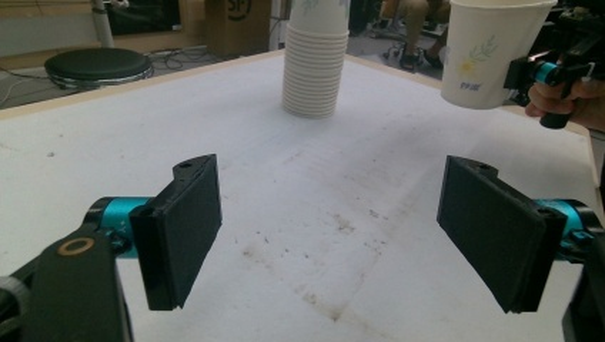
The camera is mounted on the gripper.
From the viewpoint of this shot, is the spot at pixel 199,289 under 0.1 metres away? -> Nope.
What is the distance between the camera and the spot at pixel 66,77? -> 95.1 centimetres.
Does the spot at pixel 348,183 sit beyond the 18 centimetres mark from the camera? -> Yep.
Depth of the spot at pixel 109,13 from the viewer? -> 216.9 centimetres.
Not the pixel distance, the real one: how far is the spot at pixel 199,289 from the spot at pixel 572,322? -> 17.0 centimetres.
